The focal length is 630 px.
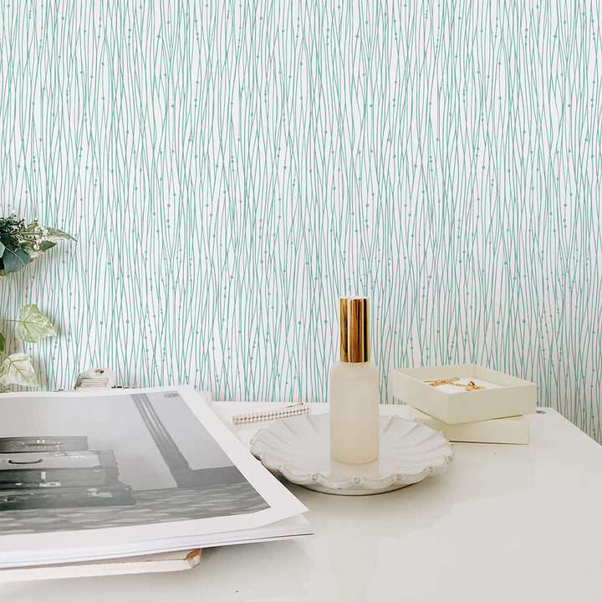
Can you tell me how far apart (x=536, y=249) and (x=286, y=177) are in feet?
1.34

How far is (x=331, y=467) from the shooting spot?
616 mm

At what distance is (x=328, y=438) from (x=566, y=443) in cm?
29

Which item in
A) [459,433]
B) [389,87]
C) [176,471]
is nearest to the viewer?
[176,471]

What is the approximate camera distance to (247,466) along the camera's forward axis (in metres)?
0.57

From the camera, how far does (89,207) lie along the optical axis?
3.31ft

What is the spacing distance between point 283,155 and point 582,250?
49cm

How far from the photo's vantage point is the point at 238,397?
3.37 feet

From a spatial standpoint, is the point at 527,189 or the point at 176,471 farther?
the point at 527,189

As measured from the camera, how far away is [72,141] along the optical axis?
100 cm

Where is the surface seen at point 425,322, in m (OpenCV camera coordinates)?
(0.20, 0.03, 1.00)

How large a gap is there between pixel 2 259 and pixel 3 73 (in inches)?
12.1

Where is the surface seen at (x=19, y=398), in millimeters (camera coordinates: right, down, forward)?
(-349, 121, 778)

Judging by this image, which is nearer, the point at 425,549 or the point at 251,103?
the point at 425,549

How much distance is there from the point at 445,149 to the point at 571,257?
261 mm

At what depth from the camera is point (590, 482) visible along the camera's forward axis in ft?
2.05

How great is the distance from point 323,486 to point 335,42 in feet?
2.29

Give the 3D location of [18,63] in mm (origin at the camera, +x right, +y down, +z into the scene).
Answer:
(-448, -377, 995)

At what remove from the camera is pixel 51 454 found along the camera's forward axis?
0.59 metres

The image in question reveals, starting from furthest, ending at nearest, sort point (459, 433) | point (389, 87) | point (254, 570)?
point (389, 87)
point (459, 433)
point (254, 570)

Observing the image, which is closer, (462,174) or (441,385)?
(441,385)

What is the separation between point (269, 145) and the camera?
988mm

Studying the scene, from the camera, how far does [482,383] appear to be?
856 mm
